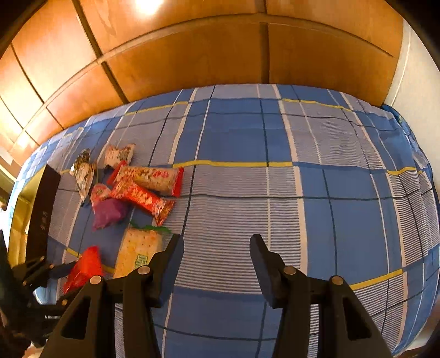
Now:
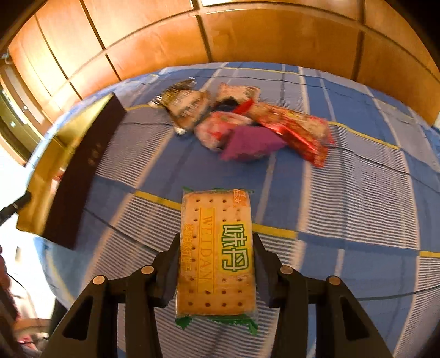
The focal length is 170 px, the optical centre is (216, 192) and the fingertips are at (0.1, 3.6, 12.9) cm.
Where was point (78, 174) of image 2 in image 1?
[37, 234]
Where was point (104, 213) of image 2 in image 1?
[55, 263]
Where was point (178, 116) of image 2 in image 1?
[80, 188]
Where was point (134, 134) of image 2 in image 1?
[63, 200]
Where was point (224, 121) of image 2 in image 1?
[97, 196]
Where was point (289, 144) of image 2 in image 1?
[136, 207]
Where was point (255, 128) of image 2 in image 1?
[107, 201]
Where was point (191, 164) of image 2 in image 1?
[89, 228]
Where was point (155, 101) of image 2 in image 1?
[72, 170]
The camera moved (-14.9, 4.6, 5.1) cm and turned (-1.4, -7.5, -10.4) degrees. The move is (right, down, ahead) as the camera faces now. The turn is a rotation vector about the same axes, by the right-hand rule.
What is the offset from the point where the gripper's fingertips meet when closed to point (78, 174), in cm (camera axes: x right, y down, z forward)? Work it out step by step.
Match in image 1: (37, 234)
Lens distortion: too large to triangulate
Depth ≈ 16.7 cm
Right of the camera ≈ -18.2 cm
Down from the camera ≈ -2.4 cm
Offset = (right, down, depth) − fingertips = (-18.2, -2.4, 16.7) − (0.1, 3.6, 12.9) = (-18.3, -6.0, 3.8) cm
Between the fingers? no
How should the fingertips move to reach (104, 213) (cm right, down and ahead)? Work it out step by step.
Match in image 1: (55, 263)
Lens distortion: too large to triangulate
Depth ≈ 16.6 cm
Right of the camera ≈ -13.2 cm
Down from the camera ≈ 2.5 cm
Offset = (right, down, depth) − fingertips = (-13.2, 2.5, 16.6) − (0.1, 3.6, 12.9) = (-13.3, -1.1, 3.7) cm
Between the fingers? no
